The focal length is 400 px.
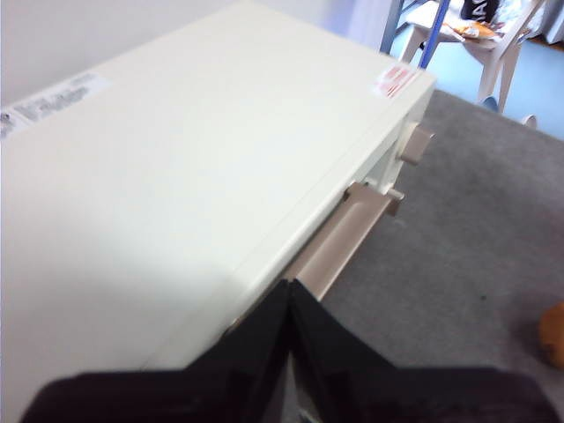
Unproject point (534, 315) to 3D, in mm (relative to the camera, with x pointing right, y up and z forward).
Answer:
(258, -110, 423)

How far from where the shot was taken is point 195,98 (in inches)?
10.94

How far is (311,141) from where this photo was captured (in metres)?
0.26

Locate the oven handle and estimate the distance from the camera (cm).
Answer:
[339, 242], 22.3 cm

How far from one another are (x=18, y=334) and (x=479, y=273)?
17.18 inches

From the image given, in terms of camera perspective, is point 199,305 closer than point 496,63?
Yes

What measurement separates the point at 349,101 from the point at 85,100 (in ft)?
0.59

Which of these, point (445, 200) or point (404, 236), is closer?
point (404, 236)

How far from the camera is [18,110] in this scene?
9.91 inches

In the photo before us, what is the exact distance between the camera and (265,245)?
0.20 meters

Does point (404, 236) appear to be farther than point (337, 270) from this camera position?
Yes

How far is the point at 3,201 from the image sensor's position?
0.20 m

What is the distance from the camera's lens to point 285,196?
22.4 cm

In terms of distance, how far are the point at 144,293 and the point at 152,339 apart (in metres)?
0.02

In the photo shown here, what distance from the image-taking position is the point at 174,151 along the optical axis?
9.49 inches

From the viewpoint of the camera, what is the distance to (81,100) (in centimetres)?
26.5

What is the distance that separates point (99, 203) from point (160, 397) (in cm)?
17.9

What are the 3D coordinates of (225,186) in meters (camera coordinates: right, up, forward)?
(-0.036, 0.014, 0.225)
